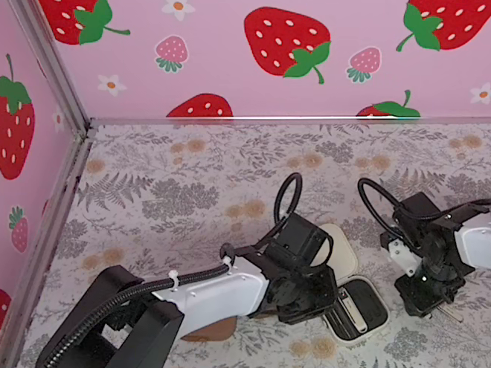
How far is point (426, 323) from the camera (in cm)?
92.7
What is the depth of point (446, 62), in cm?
115.4
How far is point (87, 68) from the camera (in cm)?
114.5
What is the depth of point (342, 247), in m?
1.00
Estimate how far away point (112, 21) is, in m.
1.07
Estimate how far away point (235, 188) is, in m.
1.12
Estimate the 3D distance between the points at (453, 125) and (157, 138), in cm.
66.5
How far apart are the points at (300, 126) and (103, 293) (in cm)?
77.7
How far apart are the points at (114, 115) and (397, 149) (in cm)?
65.3
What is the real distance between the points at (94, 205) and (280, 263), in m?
0.53
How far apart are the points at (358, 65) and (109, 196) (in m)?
0.58
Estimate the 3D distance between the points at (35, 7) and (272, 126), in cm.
52.2
